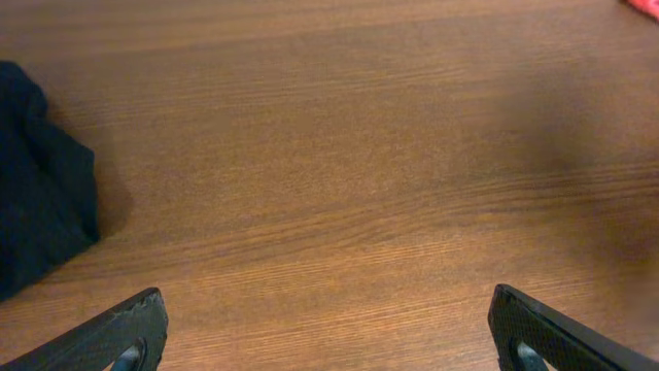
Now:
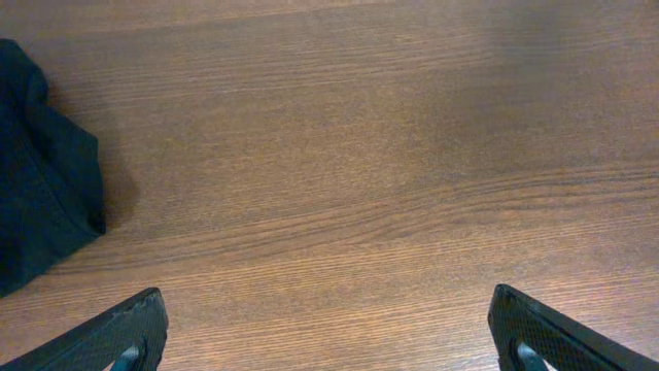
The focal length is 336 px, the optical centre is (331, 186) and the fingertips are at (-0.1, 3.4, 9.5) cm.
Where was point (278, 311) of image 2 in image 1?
[267, 314]
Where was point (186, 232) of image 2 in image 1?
[178, 239]
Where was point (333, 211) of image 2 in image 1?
[320, 217]
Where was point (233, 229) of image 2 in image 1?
[224, 235]
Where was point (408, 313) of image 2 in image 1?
[394, 313]
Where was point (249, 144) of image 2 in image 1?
[240, 156]
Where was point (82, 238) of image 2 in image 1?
[77, 246]
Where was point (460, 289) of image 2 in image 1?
[444, 288]
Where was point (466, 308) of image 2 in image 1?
[450, 307]
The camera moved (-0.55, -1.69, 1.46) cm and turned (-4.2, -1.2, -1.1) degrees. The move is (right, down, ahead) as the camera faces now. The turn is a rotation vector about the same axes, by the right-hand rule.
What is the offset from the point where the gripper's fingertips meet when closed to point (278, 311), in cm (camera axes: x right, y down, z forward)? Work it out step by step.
In image 1: (267, 314)
Lens distortion: small
Corrected for the turn = (267, 314) rotated by (4.2, 1.2, 1.1) degrees = (274, 285)
Parallax in y = 285 − 311 = -26 px
Pixels from centre = 285 − 186 = 99 px
Depth = (focal length × move down − pixels from centre × move ahead) / parallax = (336 × (-1.69) − 99 × 1.46) / (-26) = (-567.84 − 144.54) / (-26) = -712.38 / (-26) = 27.4 cm
Right of the camera = (x − centre x) × depth / focal length = (278 − 331) × 27.4 / 336 = -4.3 cm
Down from the camera = (y − centre y) × depth / focal length = (311 − 186) × 27.4 / 336 = 10.2 cm
From the fingertips = (right, down, depth) − fingertips = (-4.3, 10.2, 27.4) − (-0.1, 3.4, 9.5) = (-4.2, 6.8, 17.9) cm
Would closing now pinch that exact spot? no
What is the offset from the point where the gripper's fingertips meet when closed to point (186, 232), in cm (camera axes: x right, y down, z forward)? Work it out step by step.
In image 1: (178, 239)
Lens distortion: small
Corrected for the turn = (178, 239) rotated by (4.2, 1.2, 1.1) degrees = (187, 211)
Parallax in y = 211 − 232 = -21 px
Pixels from centre = 211 − 186 = 25 px
Depth = (focal length × move down − pixels from centre × move ahead) / parallax = (336 × (-1.69) − 25 × 1.46) / (-21) = (-567.84 − 36.5) / (-21) = -604.34 / (-21) = 28.8 cm
Right of the camera = (x − centre x) × depth / focal length = (186 − 331) × 28.8 / 336 = -12.4 cm
Down from the camera = (y − centre y) × depth / focal length = (232 − 186) × 28.8 / 336 = 3.9 cm
From the fingertips = (right, down, depth) − fingertips = (-12.4, 3.9, 28.8) − (-0.1, 3.4, 9.5) = (-12.3, 0.5, 19.3) cm
Would closing now pinch that exact spot? no
